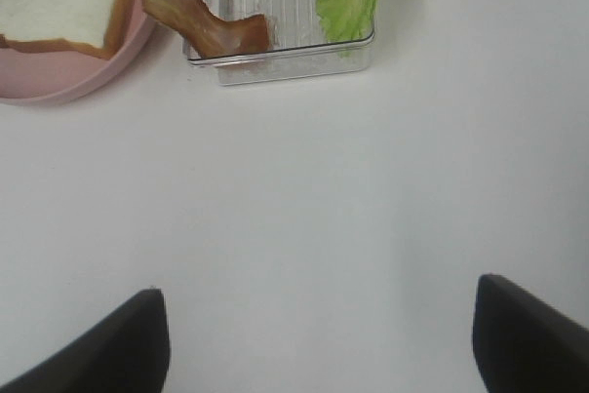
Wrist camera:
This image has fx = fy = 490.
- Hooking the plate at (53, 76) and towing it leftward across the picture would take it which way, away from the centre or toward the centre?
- away from the centre
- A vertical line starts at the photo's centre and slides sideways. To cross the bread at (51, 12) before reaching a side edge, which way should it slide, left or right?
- left
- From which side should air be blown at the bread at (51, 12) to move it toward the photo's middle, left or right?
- left
